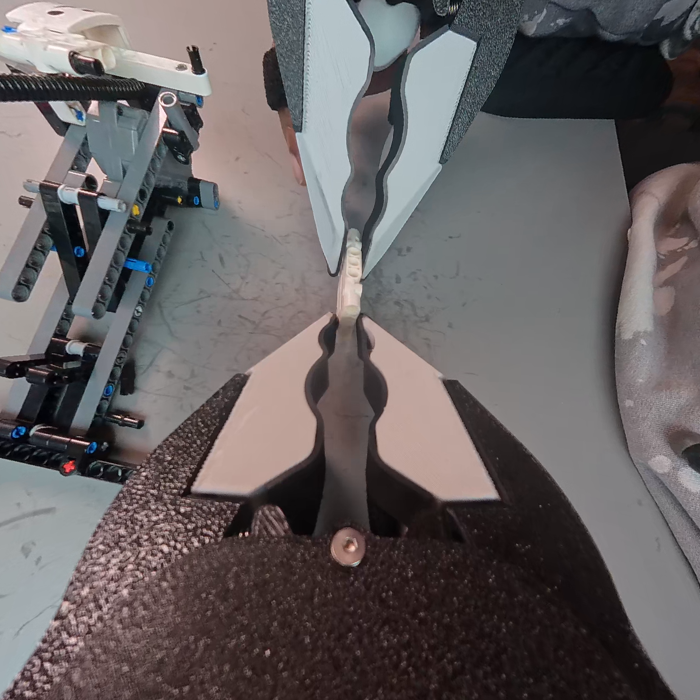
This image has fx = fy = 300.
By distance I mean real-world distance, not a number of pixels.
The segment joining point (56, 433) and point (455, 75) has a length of 0.221 m.
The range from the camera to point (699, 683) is 0.131 m.
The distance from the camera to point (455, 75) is 0.121 m.
